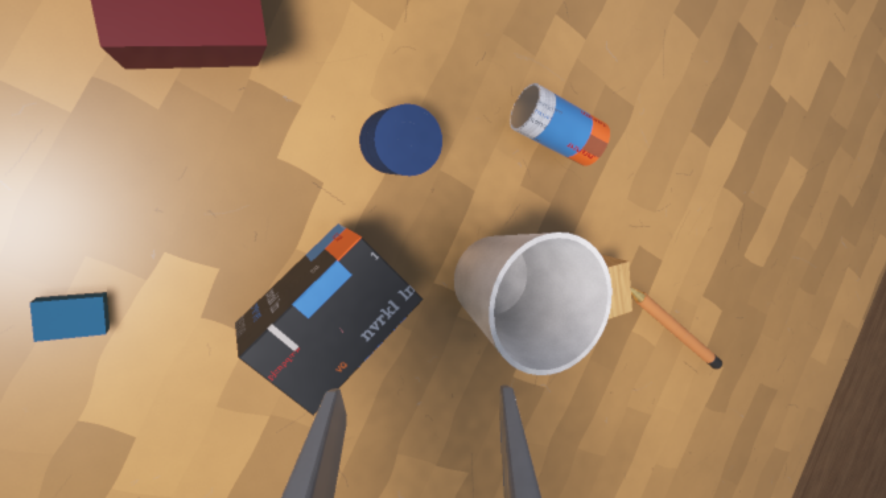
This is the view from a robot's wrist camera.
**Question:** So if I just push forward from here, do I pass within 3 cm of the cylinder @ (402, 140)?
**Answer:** No

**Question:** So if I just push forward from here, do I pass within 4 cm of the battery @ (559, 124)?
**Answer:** No

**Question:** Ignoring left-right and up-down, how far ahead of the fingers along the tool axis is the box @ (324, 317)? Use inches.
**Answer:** It's 4.7 in.

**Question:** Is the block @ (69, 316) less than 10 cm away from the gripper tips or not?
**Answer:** No

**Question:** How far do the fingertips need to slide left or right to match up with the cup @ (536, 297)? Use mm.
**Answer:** About 58 mm to the right.

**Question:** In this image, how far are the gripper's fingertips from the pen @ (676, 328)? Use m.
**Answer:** The gap is 0.380 m.

